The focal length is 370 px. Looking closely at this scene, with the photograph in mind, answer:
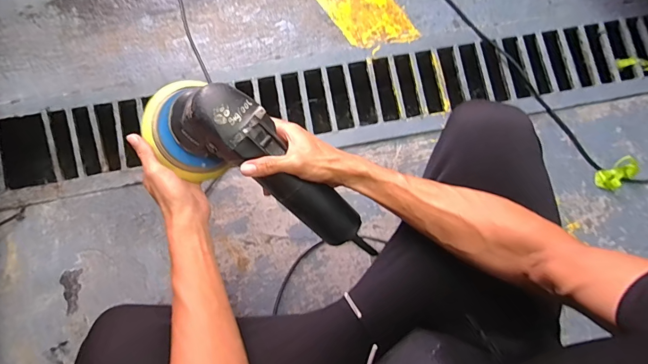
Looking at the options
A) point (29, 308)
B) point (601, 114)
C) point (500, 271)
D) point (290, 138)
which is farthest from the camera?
point (601, 114)

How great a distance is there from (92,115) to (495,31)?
3.127 feet

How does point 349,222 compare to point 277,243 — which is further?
point 277,243

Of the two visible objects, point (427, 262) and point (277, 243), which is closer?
point (427, 262)

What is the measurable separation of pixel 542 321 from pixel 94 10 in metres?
1.075

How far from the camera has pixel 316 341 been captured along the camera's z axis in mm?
471

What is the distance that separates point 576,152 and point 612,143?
8.5 centimetres

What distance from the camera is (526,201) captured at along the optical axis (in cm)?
47.2

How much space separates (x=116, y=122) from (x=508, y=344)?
84.5 cm

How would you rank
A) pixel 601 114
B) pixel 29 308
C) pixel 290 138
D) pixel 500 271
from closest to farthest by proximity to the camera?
pixel 500 271 → pixel 290 138 → pixel 29 308 → pixel 601 114

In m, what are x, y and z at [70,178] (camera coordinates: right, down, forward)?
(-0.566, -0.009, 0.812)

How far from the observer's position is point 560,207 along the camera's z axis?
0.850 m

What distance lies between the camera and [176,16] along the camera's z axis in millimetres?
870

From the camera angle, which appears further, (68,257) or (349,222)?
(68,257)

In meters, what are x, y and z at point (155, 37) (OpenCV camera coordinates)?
(-0.400, -0.342, 0.856)

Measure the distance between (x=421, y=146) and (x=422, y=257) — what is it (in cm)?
40.0

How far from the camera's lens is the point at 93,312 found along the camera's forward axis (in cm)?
75.5

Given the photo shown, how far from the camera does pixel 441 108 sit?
87.0cm

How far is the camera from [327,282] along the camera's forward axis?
78.8 centimetres

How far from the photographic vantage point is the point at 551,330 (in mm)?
469

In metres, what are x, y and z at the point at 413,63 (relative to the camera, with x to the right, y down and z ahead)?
(0.208, -0.278, 0.879)

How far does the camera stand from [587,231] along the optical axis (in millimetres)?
836

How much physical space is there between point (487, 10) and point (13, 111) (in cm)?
111.4
